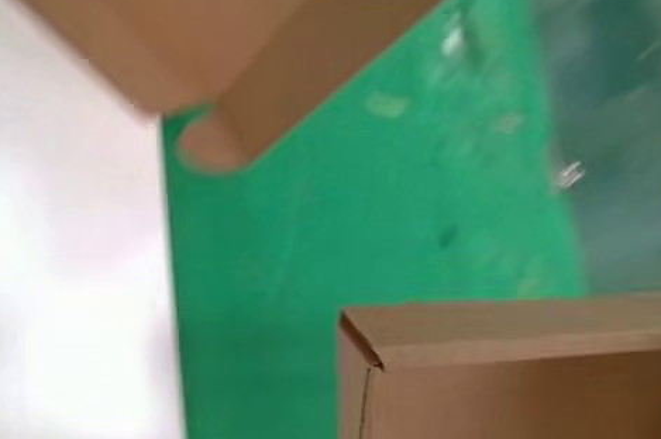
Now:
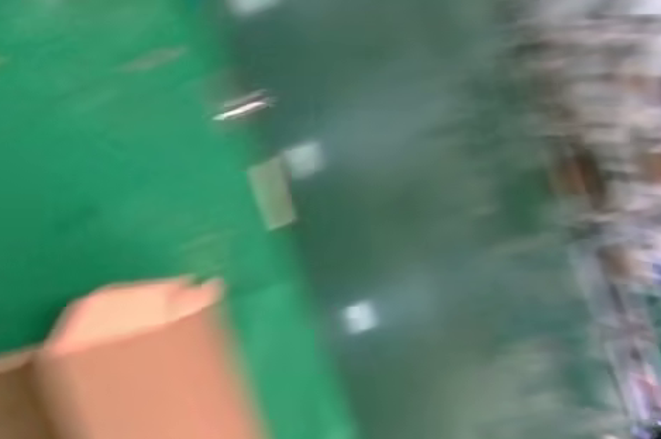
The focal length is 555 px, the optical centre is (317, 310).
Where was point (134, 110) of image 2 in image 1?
[496, 159]
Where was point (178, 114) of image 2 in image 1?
[525, 170]
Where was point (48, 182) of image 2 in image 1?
[436, 204]
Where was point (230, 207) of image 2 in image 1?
[554, 261]
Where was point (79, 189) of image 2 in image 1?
[454, 215]
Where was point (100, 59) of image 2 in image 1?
[479, 113]
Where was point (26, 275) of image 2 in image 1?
[413, 275]
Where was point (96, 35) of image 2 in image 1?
[477, 94]
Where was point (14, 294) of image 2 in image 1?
[405, 289]
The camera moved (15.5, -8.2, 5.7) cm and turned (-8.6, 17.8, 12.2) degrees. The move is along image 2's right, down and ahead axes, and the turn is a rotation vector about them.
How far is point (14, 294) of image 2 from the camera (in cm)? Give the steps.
In image 1: (405, 289)
Lens distortion: small
With the camera's turn undone = (405, 289) rotated by (8.6, -17.8, -12.2) degrees = (216, 204)
Parallax in x = 216 - 14 = 202 px
Pixels from centre = 216 - 317 = -101 px
Depth = (focal length * move right - pixels from centre * move ahead) / parallax = (555 * 15.5 - (-101) * 5.7) / 202 = (8602.5 - (-575.7)) / 202 = 9178.2 / 202 = 45.4 cm
